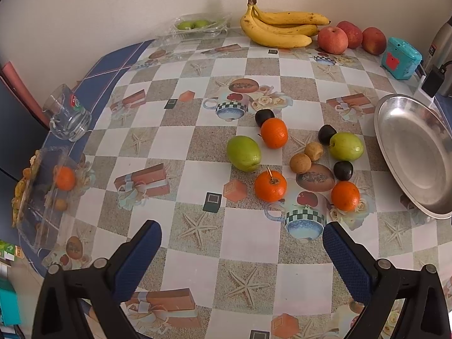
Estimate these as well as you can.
Ignore everything else; how wide is the green fruit at (x=243, y=151)?
A) 1.0 inches
B) 2.5 inches
C) 1.6 inches
D) 0.7 inches
C
Tell me how far into the scene the tangerine at (x=345, y=195) sits, measured from the camera.
A) 1.3 inches
B) 4.2 inches
C) 7.7 inches
D) 2.3 inches
C
